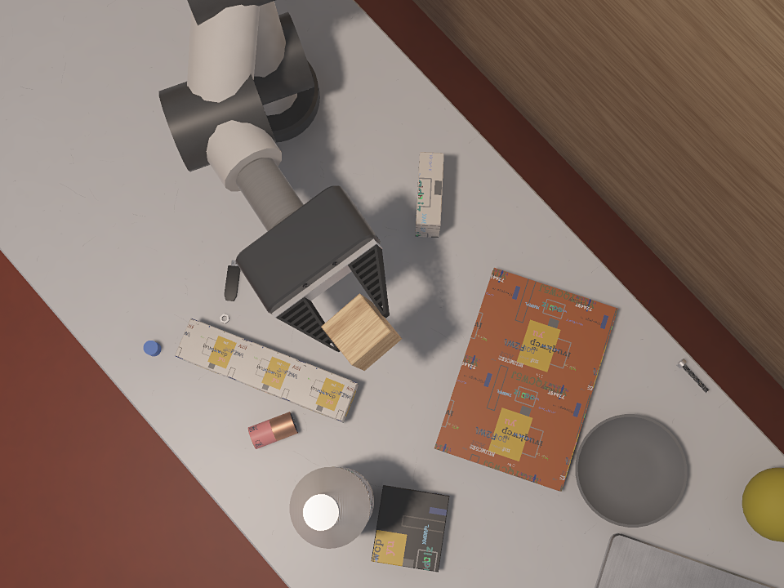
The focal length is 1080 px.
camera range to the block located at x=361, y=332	3.2 feet.
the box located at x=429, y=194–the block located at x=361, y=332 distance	0.9 feet.
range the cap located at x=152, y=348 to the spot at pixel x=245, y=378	0.4 feet.
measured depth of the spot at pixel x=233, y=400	4.0 feet.
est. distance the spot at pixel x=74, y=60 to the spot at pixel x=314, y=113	1.0 feet.
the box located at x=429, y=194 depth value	3.9 feet.
